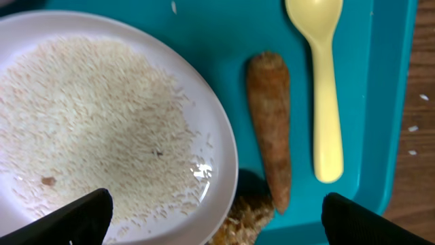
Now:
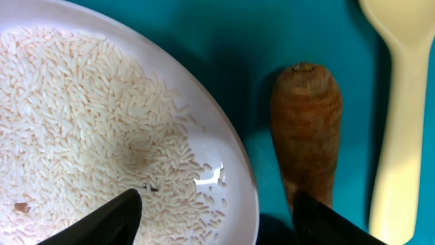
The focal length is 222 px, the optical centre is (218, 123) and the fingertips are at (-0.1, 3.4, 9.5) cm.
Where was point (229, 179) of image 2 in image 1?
[214, 139]
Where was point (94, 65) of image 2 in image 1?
[114, 61]
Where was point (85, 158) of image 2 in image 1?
[107, 132]
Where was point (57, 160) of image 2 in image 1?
[83, 135]
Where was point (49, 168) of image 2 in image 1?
[76, 143]
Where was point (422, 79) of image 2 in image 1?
[330, 62]
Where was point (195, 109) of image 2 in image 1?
[188, 90]
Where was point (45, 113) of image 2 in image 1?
[75, 99]
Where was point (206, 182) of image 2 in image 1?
[198, 146]
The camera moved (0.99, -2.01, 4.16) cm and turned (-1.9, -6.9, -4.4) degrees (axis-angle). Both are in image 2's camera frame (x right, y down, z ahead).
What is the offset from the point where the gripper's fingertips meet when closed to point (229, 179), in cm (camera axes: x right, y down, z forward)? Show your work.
Match in image 1: (214, 139)
Lens distortion: small
With the camera's turn undone = (214, 139) rotated by (1.9, 6.9, 4.4) degrees = (240, 132)
Parallax in y = 132 - 179 = -47 px
Pixels from centre = 132 - 123 = 9 px
Depth = (focal length × move down - pixels from centre × move ahead) / parallax = (222 × (-2.01) - 9 × 4.16) / (-47) = (-446.22 - 37.44) / (-47) = -483.66 / (-47) = 10.3 cm
Right of the camera = (x - centre x) × depth / focal length = (229 - 218) × 10.3 / 222 = 0.5 cm
Down from the camera = (y - centre y) × depth / focal length = (179 - 123) × 10.3 / 222 = 2.6 cm
From the fingertips = (right, down, depth) - fingertips = (0.5, 2.6, 10.3) - (-0.1, 3.4, 9.5) = (0.6, -0.8, 0.8) cm
If I closed now, would that point be between the fingertips? maybe
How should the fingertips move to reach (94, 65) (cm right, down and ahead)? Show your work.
Match in image 1: (114, 61)
Lens distortion: small
With the camera's turn undone = (114, 61) rotated by (1.9, 6.9, 4.4) degrees = (149, 49)
Parallax in x = 149 - 94 = 55 px
Pixels from centre = 149 - 218 = -69 px
Depth = (focal length × move right - pixels from centre × move ahead) / parallax = (222 × 0.99 - (-69) × 4.16) / 55 = (219.78 - (-287.04)) / 55 = 506.82 / 55 = 9.2 cm
Right of the camera = (x - centre x) × depth / focal length = (94 - 218) × 9.2 / 222 = -5.1 cm
Down from the camera = (y - centre y) × depth / focal length = (65 - 123) × 9.2 / 222 = -2.4 cm
From the fingertips = (right, down, depth) - fingertips = (-5.1, -2.4, 9.2) - (-0.1, 3.4, 9.5) = (-5.0, -5.8, -0.3) cm
If I closed now, would that point be between the fingertips? no
